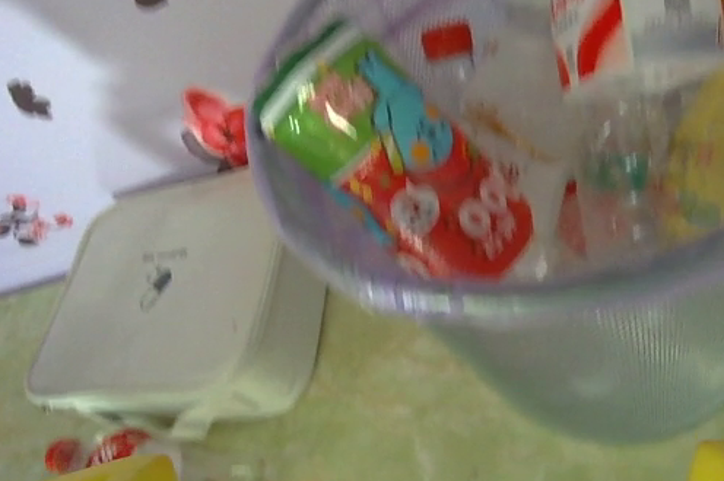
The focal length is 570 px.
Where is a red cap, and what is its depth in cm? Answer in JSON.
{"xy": [444, 41], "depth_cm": 33.7}
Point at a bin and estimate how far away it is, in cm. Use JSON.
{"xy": [629, 353], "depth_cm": 24.6}
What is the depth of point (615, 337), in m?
0.23
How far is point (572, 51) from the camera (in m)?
0.23
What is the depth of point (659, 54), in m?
0.21
